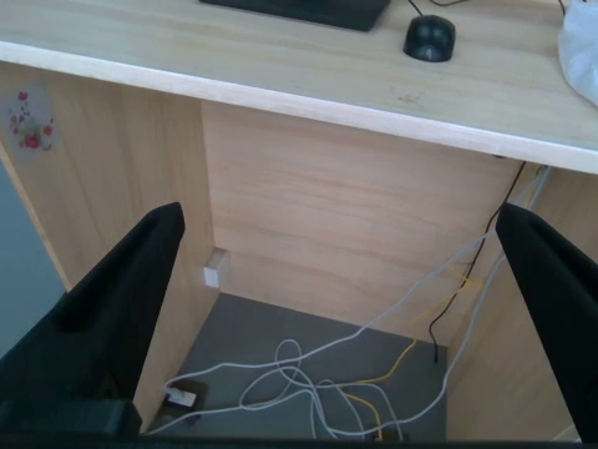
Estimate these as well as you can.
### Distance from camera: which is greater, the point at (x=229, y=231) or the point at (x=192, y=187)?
point at (x=229, y=231)

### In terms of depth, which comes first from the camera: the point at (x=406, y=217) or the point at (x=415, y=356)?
point at (x=406, y=217)

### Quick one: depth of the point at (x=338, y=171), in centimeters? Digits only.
87.5

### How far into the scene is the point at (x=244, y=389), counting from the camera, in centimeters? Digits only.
105.7

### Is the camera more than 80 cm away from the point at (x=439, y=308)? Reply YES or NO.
YES

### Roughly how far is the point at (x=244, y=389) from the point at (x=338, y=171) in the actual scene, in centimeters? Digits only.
62.1

